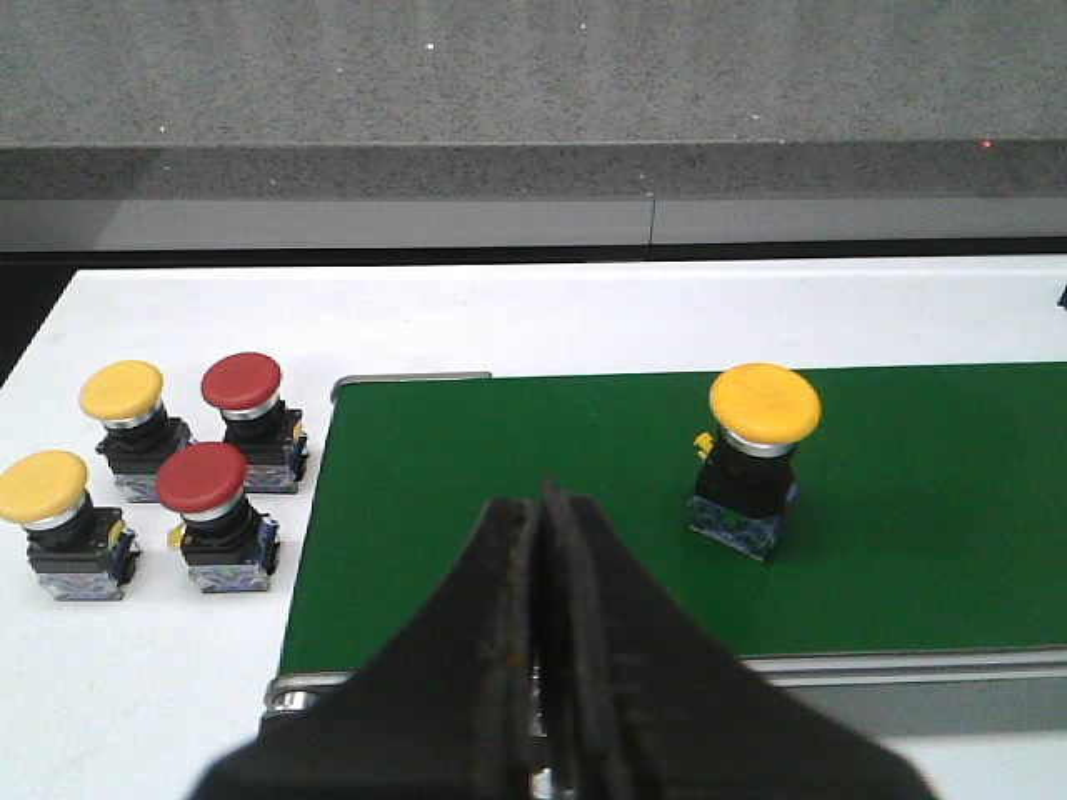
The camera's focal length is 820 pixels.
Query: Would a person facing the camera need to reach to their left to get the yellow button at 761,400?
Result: Yes
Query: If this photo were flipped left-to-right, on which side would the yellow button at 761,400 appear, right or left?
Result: Left
